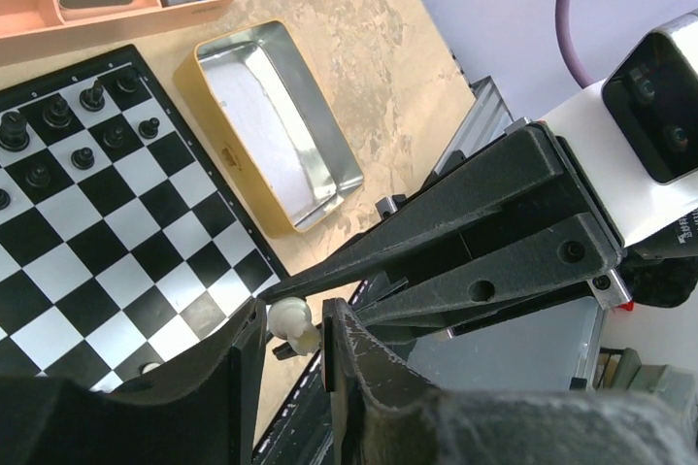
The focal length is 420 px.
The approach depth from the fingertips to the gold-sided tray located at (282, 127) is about 30.8 centimeters.
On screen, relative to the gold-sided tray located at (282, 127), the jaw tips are lower.
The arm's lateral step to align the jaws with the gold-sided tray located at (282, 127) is 3.4 centimeters to the left.
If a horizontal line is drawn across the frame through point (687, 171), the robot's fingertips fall below it.
